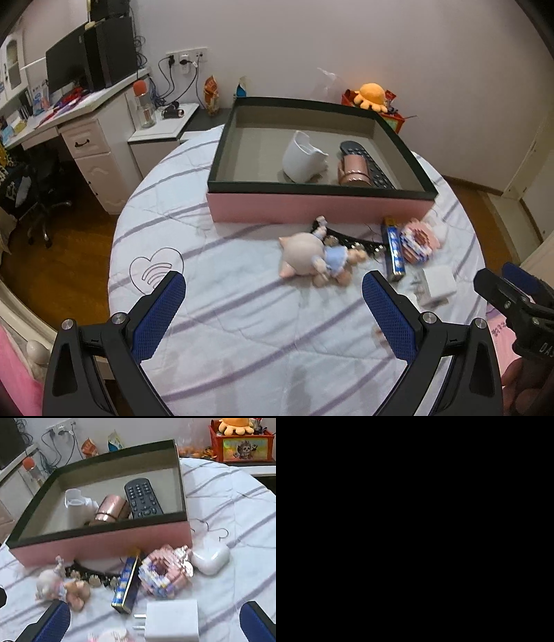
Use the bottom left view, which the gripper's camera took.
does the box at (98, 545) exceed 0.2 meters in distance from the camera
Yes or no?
Yes
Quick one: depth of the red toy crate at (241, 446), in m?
0.878 meters
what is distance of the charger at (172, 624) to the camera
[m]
0.164 meters
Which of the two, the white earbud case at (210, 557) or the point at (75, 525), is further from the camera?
The point at (75, 525)
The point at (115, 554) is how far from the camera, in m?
0.267 meters
